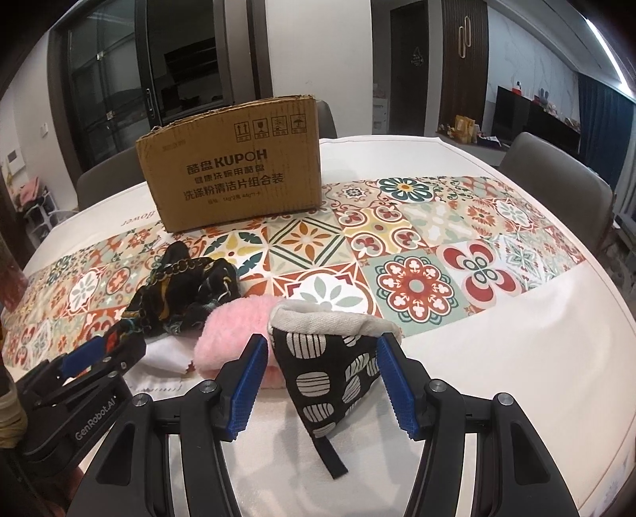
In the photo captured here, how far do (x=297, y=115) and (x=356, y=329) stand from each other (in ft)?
0.78

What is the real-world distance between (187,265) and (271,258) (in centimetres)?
10.2

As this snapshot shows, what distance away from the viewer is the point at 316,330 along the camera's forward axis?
0.10 meters

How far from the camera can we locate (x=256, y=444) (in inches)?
5.33

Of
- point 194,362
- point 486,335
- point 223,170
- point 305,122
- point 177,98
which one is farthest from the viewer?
point 177,98

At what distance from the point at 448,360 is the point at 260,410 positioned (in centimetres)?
15.1

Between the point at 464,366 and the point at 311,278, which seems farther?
the point at 311,278

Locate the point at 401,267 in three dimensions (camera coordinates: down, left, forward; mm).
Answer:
(-7, -82, 246)

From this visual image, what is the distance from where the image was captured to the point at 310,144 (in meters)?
0.26

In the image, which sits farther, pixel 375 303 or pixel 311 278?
pixel 311 278

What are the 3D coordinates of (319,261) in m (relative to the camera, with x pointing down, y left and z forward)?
(-0.014, 0.003, 0.258)

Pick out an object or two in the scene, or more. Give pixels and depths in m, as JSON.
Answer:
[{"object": "black oven mitt", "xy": [330, 370], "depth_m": 0.108}]

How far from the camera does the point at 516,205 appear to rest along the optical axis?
0.35 meters

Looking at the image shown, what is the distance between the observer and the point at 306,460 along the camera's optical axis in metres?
0.13

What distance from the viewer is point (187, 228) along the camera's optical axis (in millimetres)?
308

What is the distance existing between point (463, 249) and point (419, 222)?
7.0cm

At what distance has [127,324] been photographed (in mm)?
151

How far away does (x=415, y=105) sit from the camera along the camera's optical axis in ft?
7.63
